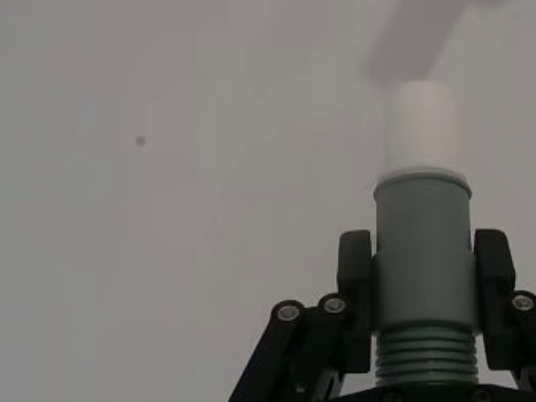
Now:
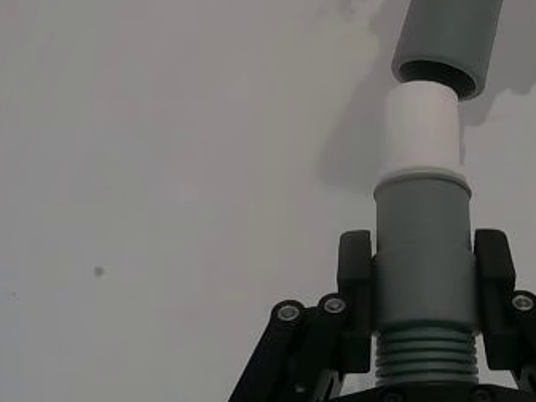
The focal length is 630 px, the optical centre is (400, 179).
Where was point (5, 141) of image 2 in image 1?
[65, 4]
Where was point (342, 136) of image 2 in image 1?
[405, 24]
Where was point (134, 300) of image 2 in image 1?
[177, 170]
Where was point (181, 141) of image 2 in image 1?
[239, 17]
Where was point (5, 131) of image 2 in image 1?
out of view
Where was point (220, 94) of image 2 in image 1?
out of view
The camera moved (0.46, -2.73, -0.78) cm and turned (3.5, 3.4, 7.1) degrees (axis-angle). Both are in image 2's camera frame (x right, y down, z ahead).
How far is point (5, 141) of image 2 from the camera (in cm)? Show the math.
In image 1: (65, 4)
Lens distortion: small
With the camera's turn undone = (65, 4) rotated by (-3.5, -3.4, -7.1) degrees = (3, 85)
Shift in y = 85 - 141 = -56 px
Pixels from centre = 85 - 179 = -94 px
Depth = (focal length * move down - pixels from centre * move ahead) / shift = (630 * (-2.73) - (-94) * (-0.78)) / (-56) = (-1719.9 - 73.32) / (-56) = -1793.22 / (-56) = 32.0 cm
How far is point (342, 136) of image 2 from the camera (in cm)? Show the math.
In image 1: (405, 24)
Lens distortion: small
With the camera's turn undone = (405, 24) rotated by (-3.5, -3.4, -7.1) degrees = (351, 67)
Shift in y = 67 - 136 = -69 px
Pixels from centre = 67 - 179 = -112 px
Depth = (focal length * move down - pixels from centre * move ahead) / shift = (630 * (-2.73) - (-112) * (-0.78)) / (-69) = (-1719.9 - 87.36) / (-69) = -1807.26 / (-69) = 26.2 cm
